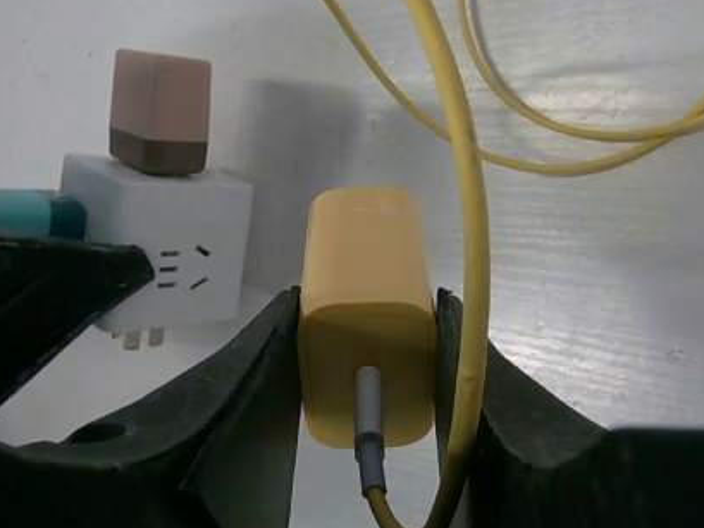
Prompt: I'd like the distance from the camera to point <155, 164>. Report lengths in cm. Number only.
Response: 26.1

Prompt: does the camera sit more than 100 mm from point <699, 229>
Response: Yes

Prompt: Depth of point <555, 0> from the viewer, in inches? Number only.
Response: 8.9

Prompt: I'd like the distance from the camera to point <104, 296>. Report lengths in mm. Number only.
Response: 247

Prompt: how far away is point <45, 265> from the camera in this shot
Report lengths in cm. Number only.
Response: 23.1

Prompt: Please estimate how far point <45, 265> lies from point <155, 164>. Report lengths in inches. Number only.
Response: 2.2

